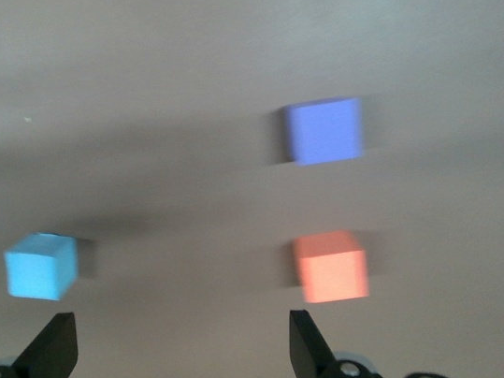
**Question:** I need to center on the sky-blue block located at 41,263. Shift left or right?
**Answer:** left

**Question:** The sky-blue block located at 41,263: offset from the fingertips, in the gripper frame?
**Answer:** 18.9cm to the left; 6.7cm down; 27.2cm forward

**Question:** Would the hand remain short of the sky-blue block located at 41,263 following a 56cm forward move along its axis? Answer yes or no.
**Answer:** no

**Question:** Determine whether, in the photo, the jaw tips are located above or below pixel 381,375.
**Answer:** above

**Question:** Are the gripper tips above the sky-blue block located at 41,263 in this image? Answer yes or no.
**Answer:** no

